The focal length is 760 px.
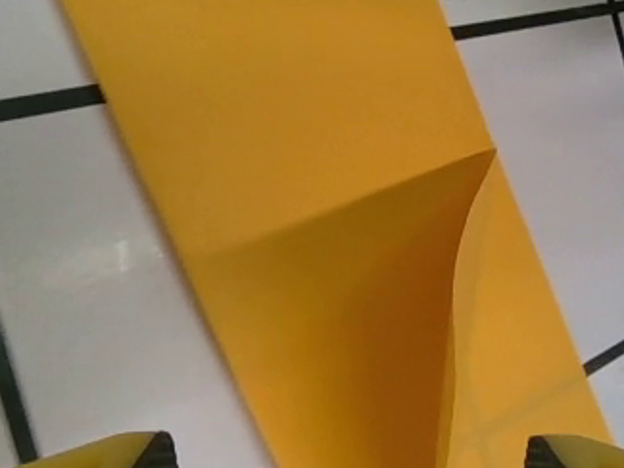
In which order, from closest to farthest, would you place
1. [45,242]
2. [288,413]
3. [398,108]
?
1. [45,242]
2. [288,413]
3. [398,108]

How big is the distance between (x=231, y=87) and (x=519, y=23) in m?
0.10

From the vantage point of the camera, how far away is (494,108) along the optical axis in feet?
0.67

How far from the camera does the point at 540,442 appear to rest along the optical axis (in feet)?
0.29

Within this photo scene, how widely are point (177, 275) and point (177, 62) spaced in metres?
0.04

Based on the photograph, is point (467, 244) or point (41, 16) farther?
point (467, 244)

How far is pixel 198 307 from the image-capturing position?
0.15m

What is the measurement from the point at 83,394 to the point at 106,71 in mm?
61

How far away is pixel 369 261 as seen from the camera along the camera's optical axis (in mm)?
178

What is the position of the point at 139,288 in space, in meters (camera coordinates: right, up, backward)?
(-0.033, -0.010, -0.149)

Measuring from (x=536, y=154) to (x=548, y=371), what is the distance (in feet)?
0.20

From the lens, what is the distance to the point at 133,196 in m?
0.15

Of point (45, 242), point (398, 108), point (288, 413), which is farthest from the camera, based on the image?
point (398, 108)

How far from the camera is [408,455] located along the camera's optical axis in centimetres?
17.9

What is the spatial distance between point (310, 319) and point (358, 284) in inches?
0.59

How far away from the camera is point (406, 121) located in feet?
0.61

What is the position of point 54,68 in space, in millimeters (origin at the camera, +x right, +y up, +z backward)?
(-48, 31, -143)

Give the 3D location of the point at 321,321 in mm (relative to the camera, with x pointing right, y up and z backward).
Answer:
(2, -19, -170)

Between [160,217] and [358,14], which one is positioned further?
[358,14]

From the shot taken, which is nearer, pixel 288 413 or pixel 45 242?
pixel 45 242

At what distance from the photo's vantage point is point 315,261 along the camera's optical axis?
17.0 cm

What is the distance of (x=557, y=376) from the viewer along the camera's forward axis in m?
0.21

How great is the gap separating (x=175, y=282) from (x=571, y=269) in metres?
0.12
